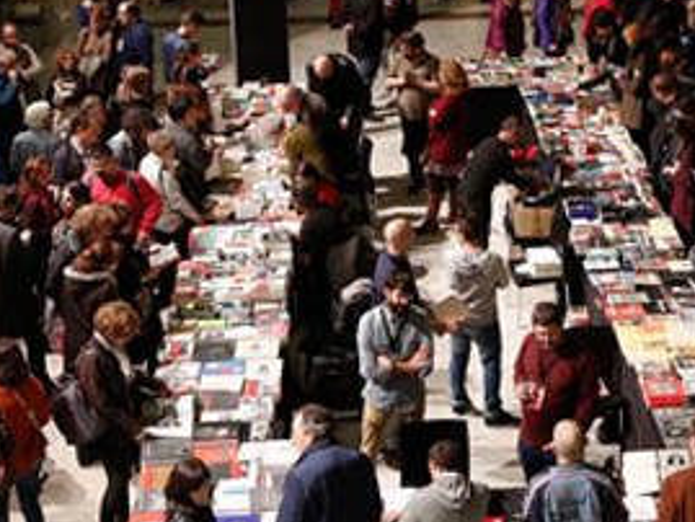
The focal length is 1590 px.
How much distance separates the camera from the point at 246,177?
1192 cm

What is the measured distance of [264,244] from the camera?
10515mm

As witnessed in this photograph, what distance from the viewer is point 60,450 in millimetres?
9754

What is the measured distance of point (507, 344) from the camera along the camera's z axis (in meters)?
10.8

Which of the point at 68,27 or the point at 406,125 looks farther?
the point at 68,27

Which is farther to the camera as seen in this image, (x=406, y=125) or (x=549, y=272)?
(x=406, y=125)

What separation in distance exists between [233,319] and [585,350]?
2261mm

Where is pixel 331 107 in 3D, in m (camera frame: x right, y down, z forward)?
(-0.12, -1.21, 12.52)

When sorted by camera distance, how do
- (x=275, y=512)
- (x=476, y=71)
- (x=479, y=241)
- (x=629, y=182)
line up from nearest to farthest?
(x=275, y=512) < (x=479, y=241) < (x=629, y=182) < (x=476, y=71)

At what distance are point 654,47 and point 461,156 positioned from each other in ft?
6.16

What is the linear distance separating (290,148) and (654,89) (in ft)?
9.02

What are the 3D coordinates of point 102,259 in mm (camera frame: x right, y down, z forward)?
(-1347, -12, 8928)

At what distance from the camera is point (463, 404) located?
9895 mm

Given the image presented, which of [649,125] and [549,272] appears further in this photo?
[649,125]

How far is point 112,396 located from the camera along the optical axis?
7959mm

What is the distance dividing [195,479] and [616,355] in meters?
3.54

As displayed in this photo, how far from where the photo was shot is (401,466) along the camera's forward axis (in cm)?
807

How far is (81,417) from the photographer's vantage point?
796 cm

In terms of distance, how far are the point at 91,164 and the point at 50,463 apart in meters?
1.98

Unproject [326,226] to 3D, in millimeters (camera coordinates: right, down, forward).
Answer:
(-122, -213, 9692)

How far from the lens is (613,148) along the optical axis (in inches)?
475

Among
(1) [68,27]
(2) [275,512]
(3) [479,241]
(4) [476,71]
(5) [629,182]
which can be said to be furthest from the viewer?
(1) [68,27]

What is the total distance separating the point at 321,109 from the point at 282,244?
132 cm
